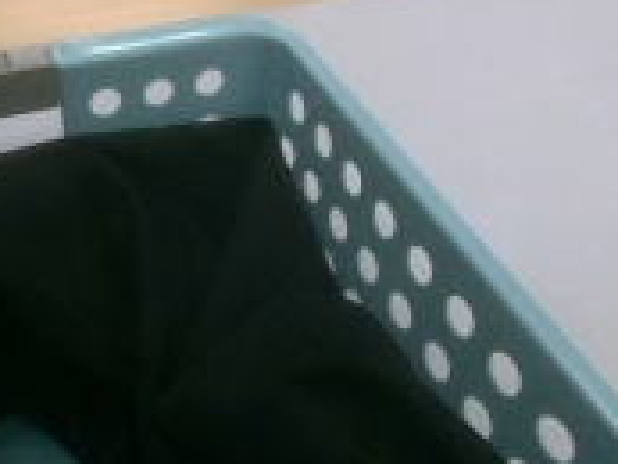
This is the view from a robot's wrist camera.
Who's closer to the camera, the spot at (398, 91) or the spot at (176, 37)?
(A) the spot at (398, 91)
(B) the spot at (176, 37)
B
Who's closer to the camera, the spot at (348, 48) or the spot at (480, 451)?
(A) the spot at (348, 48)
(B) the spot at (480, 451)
B
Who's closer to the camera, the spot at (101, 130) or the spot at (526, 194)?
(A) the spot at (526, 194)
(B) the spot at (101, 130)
B
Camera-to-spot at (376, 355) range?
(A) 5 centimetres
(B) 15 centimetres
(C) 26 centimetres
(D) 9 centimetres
B
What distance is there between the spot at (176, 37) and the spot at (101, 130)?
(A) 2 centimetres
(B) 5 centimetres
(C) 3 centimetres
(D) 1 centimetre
C
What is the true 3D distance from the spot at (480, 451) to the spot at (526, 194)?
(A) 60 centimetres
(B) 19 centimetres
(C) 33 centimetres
B
